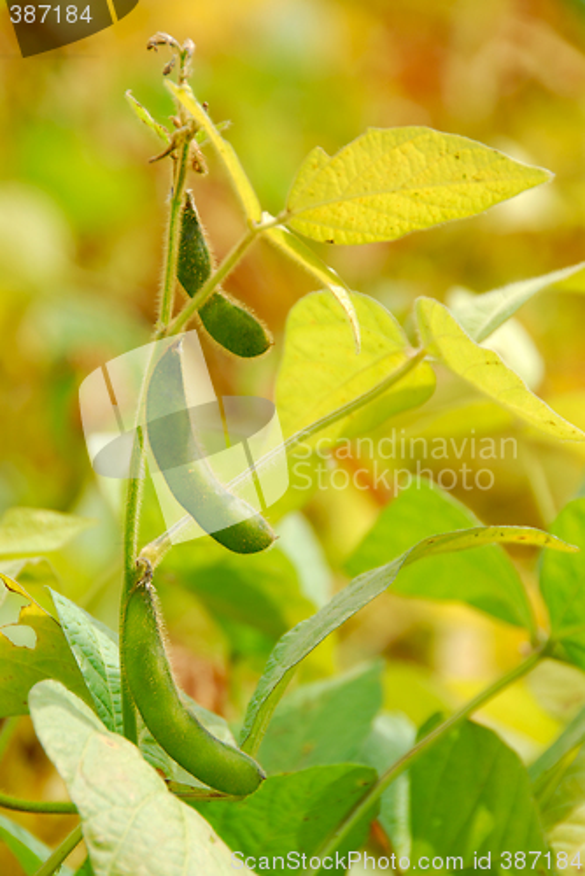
- The green stem near (130, 572) or the point at (582, 752), farther from camera? Tell me briefly.
- The point at (582, 752) is further.
- What is the distance between the camera and the leaf near (352, 607)? No need to be exact. Tell me briefly.
- About 24 centimetres from the camera.
- How far from the camera would you say the yellow-green leaf near (400, 184) is? No need to be exact. Tell me briefly.
- Its depth is about 24 centimetres.
- Estimate depth: the soybean pod near (170, 705). No need to be exact. Tell me briefly.
- I'd estimate 23 centimetres.
- What's the depth to the point at (489, 179)? No need to be exact. Tell me briefly.
- The camera is 24 centimetres from the point at (489, 179).
- What is the distance between the green stem near (130, 572) and the leaf near (352, 607), measured point to point? No need to be exact. Tell me briefly.
- Just about 5 centimetres.
